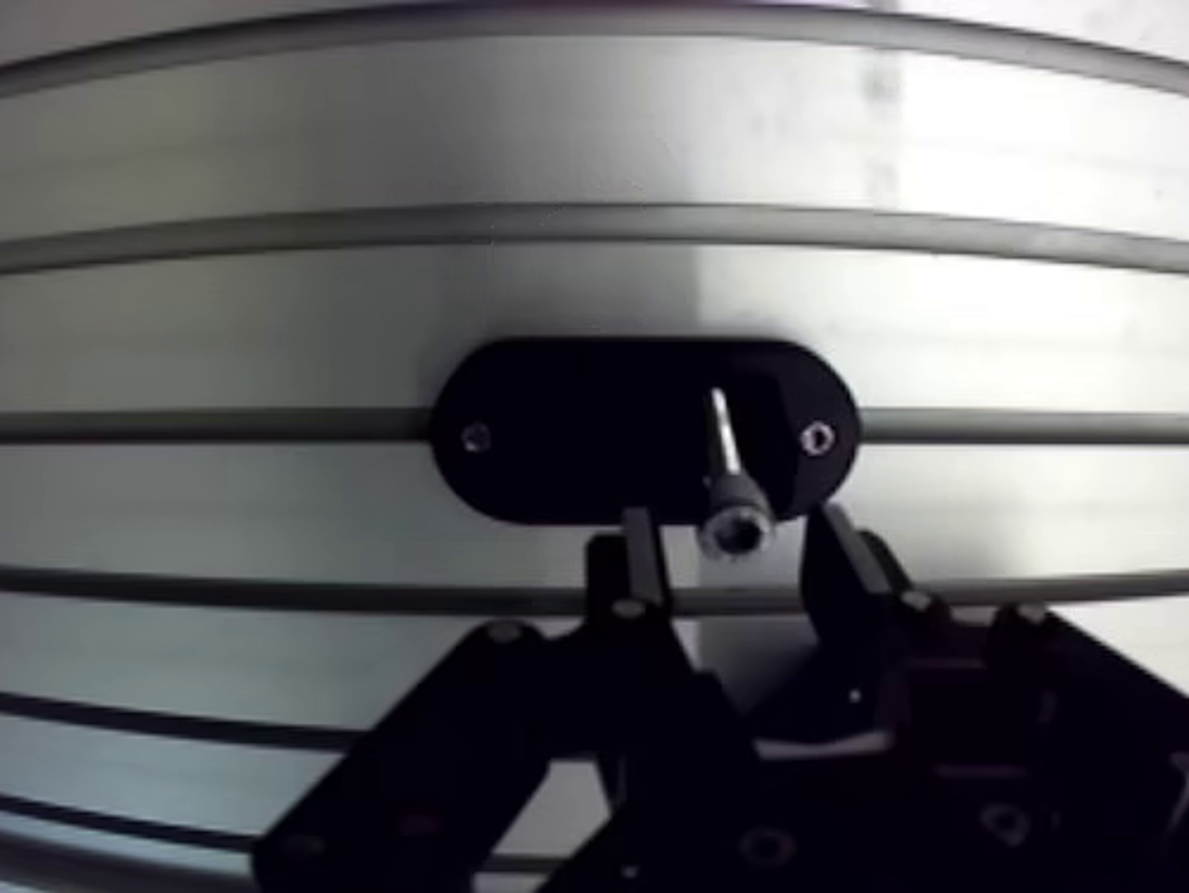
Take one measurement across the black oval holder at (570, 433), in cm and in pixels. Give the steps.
Actual size: about 10.4 cm
Opposite edges: (430, 431), (860, 431)
Size in the image = 860 - 430 = 430 px
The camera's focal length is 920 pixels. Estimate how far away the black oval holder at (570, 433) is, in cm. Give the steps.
Distance from the camera = focal length * actual size / size in the image = 920 * 10.4 / 430 = 22.3 cm
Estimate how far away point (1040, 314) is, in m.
0.214
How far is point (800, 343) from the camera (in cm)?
21.8
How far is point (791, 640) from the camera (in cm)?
24.6
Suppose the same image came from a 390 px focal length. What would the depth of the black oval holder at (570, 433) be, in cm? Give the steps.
Distance from the camera = focal length * actual size / size in the image = 390 * 10.4 / 430 = 9.4 cm
